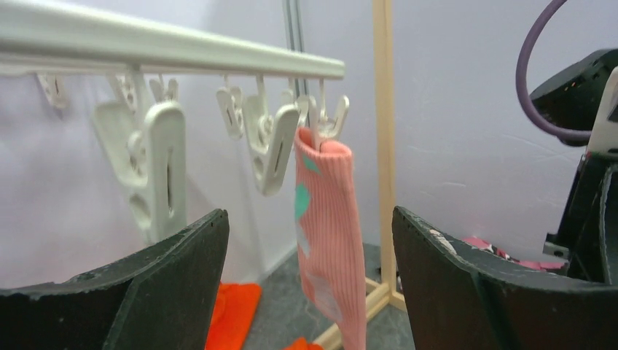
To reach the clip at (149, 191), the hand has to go left.
